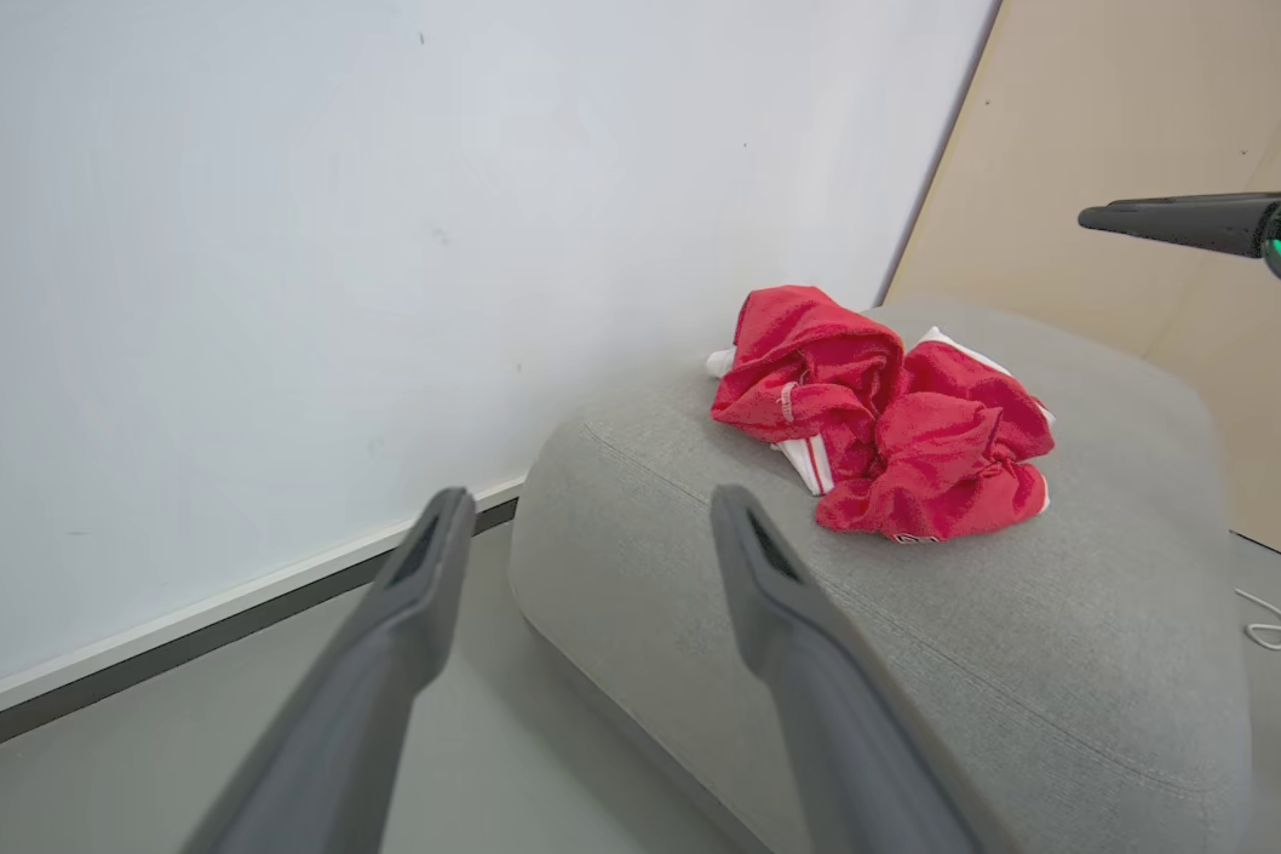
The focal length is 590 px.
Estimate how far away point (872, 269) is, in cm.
148.7
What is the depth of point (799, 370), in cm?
46.9
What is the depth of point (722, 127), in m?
0.83
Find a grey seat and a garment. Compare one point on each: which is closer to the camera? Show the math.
Grey seat: at (1047, 626), depth: about 36.6 cm
Garment: at (908, 435), depth: about 40.9 cm
Compare the depths: 36.6 < 40.9
Closer to the camera: grey seat
